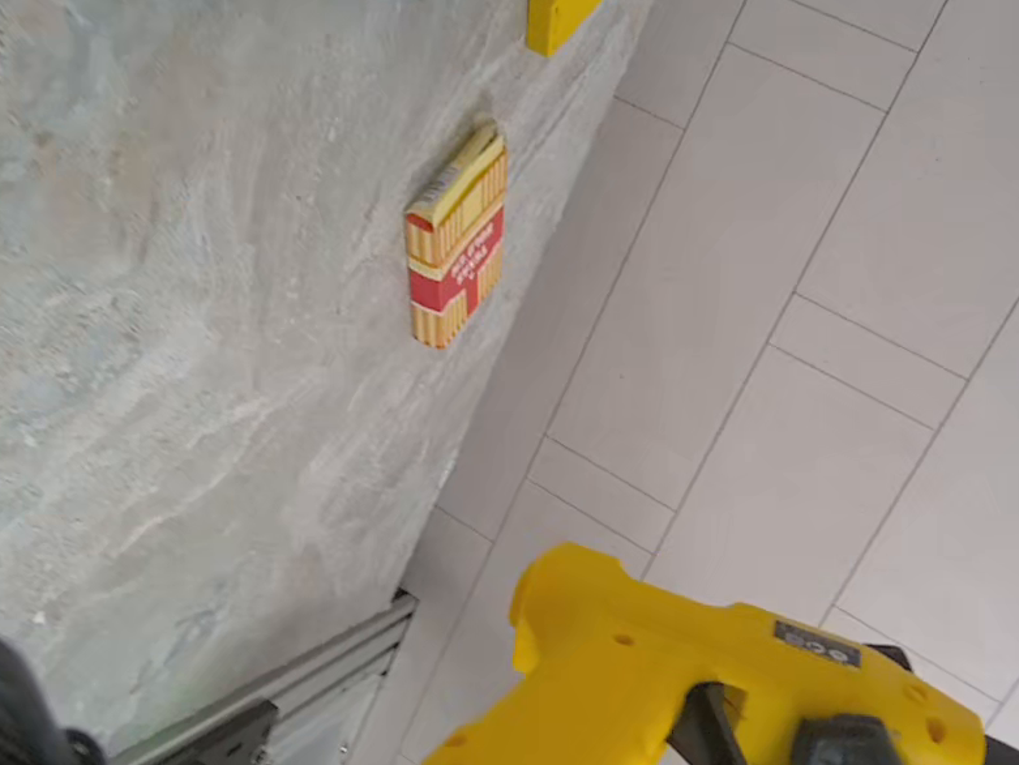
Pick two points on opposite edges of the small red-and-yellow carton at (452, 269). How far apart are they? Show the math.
Real size ≈ 10.6 cm
Edges: (449, 344), (459, 146)
Apparent size = sqrt((459 - 449)^2 + (344 - 146)^2) = 198 px
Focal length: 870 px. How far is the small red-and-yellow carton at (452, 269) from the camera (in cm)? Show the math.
Depth = focal length * real size / apparent size = 870 * 10.6 / 198 = 46.6 cm
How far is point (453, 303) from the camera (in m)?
0.483
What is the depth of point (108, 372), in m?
0.301
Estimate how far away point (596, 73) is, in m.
0.560
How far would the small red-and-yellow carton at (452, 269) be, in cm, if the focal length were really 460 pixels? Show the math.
Depth = focal length * real size / apparent size = 460 * 10.6 / 198 = 24.6 cm
